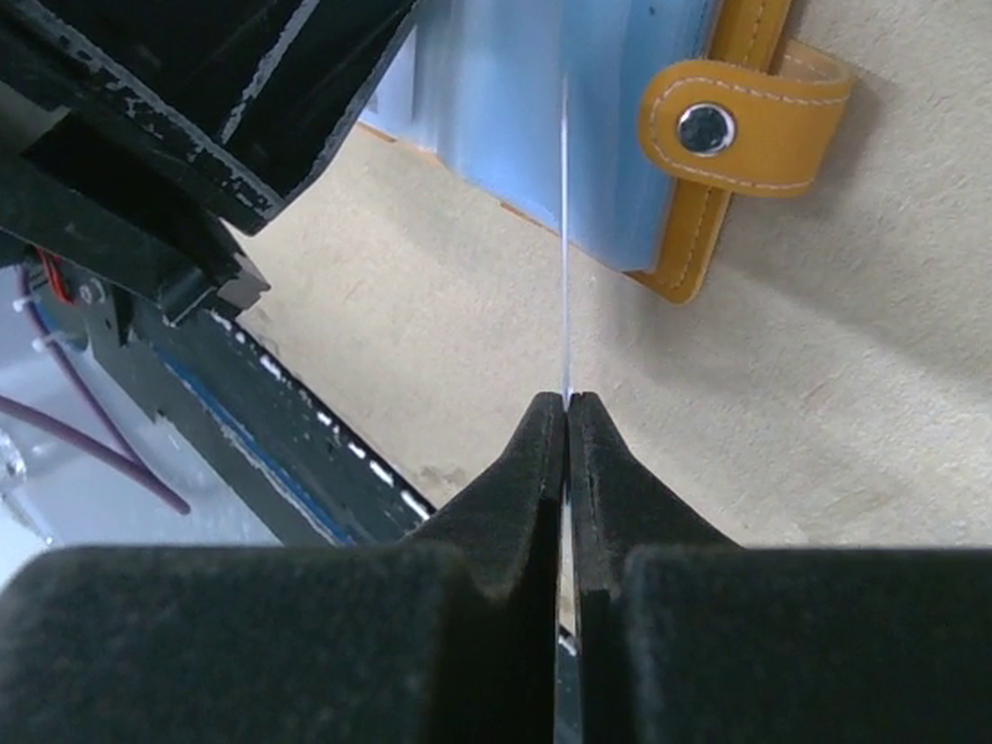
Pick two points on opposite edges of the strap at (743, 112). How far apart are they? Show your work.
Physical span ~ 3.3 cm
Edges: (647, 90), (834, 134)
Span in the image = sqrt((834 - 647)**2 + (134 - 90)**2) = 192 px
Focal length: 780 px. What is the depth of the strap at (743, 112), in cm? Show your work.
Depth = focal length * physical span / span in the image = 780 * 3.3 / 192 = 13.4 cm
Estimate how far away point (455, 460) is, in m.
0.28
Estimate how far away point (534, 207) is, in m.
0.18
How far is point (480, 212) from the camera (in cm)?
21.7
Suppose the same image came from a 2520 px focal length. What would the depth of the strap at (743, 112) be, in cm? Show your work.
Depth = focal length * physical span / span in the image = 2520 * 3.3 / 192 = 43.3 cm
